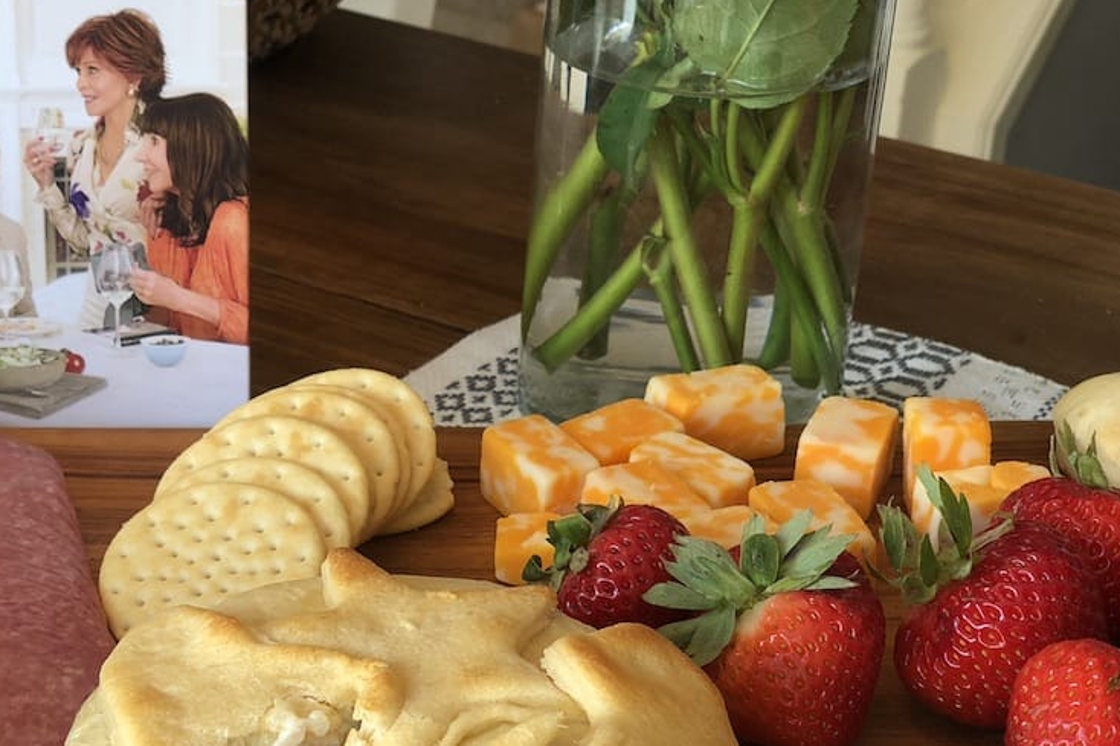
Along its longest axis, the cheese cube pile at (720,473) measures 4.7in.
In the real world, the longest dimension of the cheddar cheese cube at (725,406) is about 1.2in.
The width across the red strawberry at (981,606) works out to 1.7in.
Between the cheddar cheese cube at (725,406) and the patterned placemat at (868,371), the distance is 3.9in.
